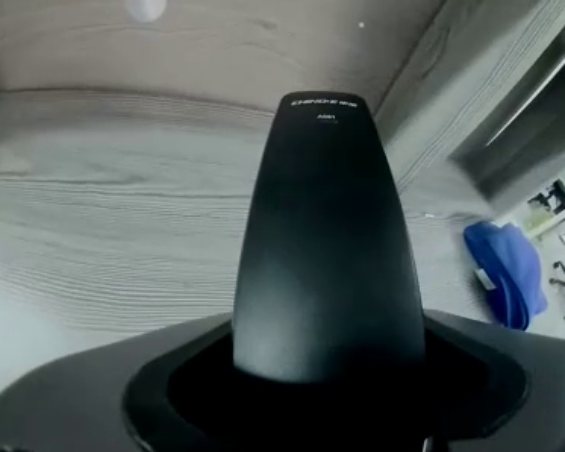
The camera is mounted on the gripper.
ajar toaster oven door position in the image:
No ajar toaster oven door in this image.
pixel (253, 76) depth estimate:
233 millimeters.
